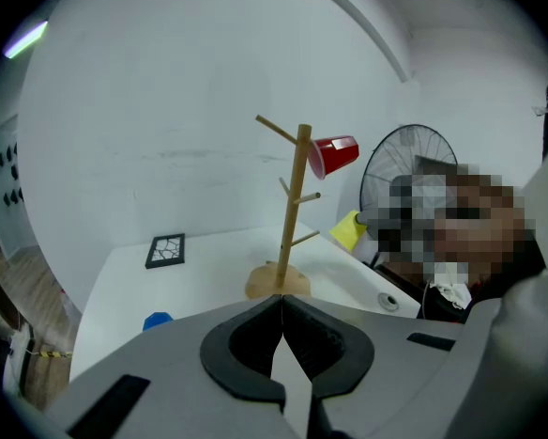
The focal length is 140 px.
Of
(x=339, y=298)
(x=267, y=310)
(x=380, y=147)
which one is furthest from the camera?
(x=380, y=147)

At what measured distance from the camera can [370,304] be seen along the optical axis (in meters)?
0.29

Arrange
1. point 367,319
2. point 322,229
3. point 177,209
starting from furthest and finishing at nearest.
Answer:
point 322,229 > point 177,209 > point 367,319

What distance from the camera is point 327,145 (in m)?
0.20

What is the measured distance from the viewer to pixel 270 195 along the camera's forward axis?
0.58 metres

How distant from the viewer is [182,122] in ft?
1.12

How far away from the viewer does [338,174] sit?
0.74m

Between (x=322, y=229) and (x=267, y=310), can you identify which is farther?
(x=322, y=229)

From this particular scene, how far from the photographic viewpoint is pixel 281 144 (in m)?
0.52

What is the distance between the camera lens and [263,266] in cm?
38.2

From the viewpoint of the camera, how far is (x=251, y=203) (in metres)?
0.56

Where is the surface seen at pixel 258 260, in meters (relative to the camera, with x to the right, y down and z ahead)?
(-0.047, 0.123, 0.412)

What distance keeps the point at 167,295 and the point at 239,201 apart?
382 millimetres

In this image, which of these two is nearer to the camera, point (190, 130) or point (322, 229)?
point (190, 130)

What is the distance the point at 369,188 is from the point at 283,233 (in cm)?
68.1

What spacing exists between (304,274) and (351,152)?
31.9 centimetres

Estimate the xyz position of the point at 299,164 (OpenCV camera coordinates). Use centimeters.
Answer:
(4.1, -8.7, 21.7)

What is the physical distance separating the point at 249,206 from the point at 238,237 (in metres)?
0.13

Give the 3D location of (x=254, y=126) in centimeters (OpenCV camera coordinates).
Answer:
(-6.8, -32.5, 44.8)

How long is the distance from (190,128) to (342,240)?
1.695 ft

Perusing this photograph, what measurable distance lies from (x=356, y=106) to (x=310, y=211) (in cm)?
65.9

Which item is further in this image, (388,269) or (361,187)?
(388,269)

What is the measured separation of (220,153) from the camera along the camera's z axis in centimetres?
43.4
